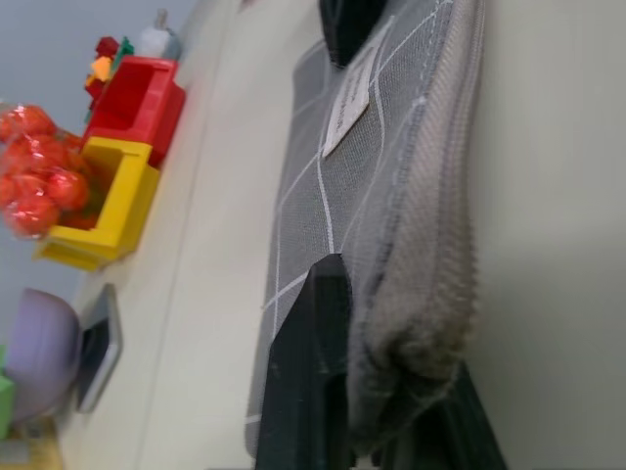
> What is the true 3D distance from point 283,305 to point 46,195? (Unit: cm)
36.1 cm
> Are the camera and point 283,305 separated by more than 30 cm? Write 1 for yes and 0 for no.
0
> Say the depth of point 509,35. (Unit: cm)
11.3 cm
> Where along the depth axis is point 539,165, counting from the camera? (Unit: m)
0.097 m
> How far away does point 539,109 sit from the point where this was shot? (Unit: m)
0.101 m
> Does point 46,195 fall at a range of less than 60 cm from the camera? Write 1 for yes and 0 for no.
1
